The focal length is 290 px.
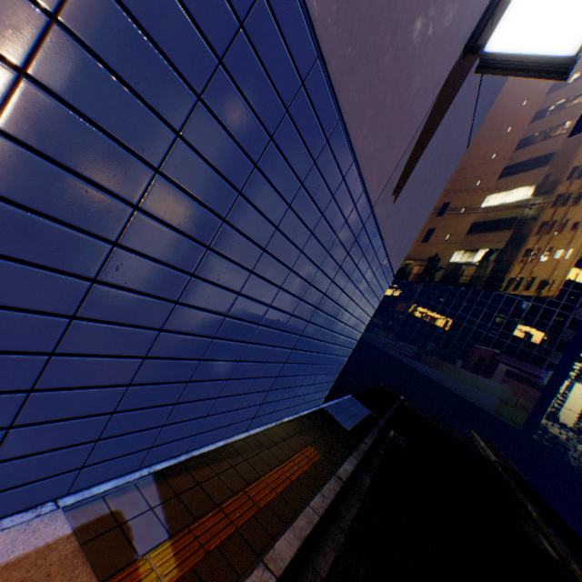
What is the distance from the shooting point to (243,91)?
2.14 m

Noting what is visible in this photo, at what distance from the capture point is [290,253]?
12.0ft

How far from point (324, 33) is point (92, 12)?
1915 mm

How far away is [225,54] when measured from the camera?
1.92m

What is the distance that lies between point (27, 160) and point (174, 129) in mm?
812

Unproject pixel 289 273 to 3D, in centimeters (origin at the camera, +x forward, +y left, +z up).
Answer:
(385, 2, 23)

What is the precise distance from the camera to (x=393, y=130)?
14.4ft

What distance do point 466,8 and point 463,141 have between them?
4.16m

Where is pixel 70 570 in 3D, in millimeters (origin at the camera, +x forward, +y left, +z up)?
(2115, 1603, -2033)

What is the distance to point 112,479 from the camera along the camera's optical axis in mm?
2955

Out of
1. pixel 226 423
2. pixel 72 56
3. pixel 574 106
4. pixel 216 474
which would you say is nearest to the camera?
pixel 72 56

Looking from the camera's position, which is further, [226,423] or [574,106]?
[574,106]

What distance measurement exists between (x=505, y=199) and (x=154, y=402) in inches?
1318

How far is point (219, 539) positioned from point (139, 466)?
3.73 feet

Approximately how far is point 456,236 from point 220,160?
3373cm

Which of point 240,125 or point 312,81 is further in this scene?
point 312,81

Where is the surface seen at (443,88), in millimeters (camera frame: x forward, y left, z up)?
(5215, -2730, 3626)

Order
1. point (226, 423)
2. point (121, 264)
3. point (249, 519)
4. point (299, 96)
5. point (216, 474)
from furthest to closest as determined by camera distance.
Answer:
point (226, 423) > point (216, 474) > point (249, 519) > point (299, 96) > point (121, 264)

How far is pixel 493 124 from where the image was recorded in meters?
35.3

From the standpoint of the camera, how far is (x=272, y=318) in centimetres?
404

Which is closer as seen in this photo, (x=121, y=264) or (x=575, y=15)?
(x=121, y=264)

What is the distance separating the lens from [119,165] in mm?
1726

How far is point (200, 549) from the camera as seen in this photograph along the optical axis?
109 inches
